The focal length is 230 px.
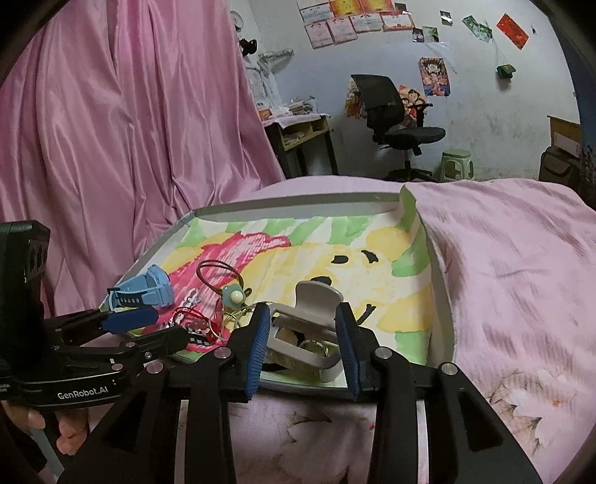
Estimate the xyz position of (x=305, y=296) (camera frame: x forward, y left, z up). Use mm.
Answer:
(148, -4, -29)

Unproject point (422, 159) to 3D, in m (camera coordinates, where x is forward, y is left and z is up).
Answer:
(1.699, -1.081, 0.810)

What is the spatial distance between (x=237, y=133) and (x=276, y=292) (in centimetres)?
88.8

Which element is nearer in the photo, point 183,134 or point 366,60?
point 183,134

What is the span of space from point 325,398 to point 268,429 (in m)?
0.042

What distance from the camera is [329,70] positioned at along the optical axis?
150.0 cm

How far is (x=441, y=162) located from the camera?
5.002 ft

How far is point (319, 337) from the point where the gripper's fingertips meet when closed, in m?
0.025

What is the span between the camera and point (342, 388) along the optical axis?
10.6 centimetres

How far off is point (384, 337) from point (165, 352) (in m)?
0.154

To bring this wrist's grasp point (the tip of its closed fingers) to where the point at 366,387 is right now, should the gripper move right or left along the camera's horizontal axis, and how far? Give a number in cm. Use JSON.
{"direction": "right", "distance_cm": 2.0}

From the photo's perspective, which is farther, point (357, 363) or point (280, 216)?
point (280, 216)

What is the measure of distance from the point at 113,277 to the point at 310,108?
1739 millimetres

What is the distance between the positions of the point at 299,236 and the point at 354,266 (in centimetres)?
9.1

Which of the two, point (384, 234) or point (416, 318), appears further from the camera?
point (384, 234)

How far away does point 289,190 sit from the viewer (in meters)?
0.484

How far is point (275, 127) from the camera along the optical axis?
879mm

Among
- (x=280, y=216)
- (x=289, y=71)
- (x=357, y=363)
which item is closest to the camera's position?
(x=357, y=363)

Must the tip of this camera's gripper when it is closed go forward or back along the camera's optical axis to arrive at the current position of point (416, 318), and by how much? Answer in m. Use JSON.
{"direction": "forward", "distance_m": 0.026}

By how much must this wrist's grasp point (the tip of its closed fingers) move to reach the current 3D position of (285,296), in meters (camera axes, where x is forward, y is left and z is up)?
(0.078, 0.014, -0.005)

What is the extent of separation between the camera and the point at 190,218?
1.195ft

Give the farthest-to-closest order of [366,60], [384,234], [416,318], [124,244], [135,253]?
[366,60] → [135,253] → [124,244] → [384,234] → [416,318]

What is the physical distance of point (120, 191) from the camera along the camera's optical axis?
44.5 cm

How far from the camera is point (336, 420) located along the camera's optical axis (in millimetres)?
108

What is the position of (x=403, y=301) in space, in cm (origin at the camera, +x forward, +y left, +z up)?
(17.3, -8.6, -4.2)

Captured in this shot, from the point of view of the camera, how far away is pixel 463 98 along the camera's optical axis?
1.227 meters

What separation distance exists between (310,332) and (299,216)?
8.44 inches
